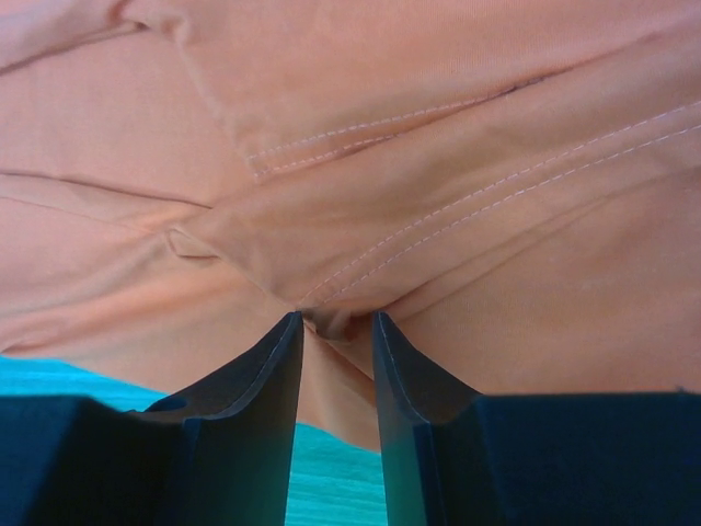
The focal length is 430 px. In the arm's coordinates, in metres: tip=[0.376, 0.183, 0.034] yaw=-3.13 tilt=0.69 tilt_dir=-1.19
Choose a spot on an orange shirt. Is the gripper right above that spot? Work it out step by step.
Orange shirt: at (351, 186)
Going straight down, the gripper lands at: (345, 311)
Gap right in the image: about 0.004 m
Gap up in the image: about 0.045 m
Image right, in the arm's axes = (cos(yaw), sin(yaw)) = (cos(-3.13), sin(-3.13)) = (-1.000, -0.012)
Image up, in the arm's axes = (-sin(yaw), cos(yaw)) = (0.012, -1.000)
Move = gap right * image right + gap up * image up = 0.004 * (-1.000, -0.012) + 0.045 * (0.012, -1.000) = (-0.003, -0.045) m
Goal = tip + move = (0.376, 0.183) + (-0.003, -0.045) = (0.373, 0.138) m
Distance to move = sqrt((-0.003)^2 + (-0.045)^2) = 0.045 m
Lined up (within 0.02 m)? 0.045 >= 0.02, so no
